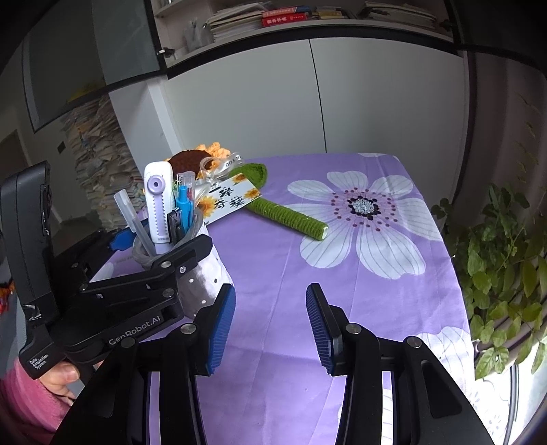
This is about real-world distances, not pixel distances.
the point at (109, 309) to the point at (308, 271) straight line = 19.5 cm.
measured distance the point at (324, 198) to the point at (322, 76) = 43.8 cm.
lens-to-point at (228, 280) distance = 21.6 cm.
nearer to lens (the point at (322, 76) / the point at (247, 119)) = The point at (322, 76).
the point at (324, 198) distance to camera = 32.4 cm.
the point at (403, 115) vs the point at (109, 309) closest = The point at (109, 309).
